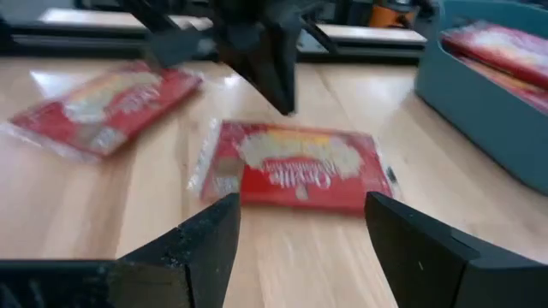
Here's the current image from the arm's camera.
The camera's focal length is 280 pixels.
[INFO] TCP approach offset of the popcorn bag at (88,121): 0.153 m
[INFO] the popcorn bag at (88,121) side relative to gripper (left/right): left
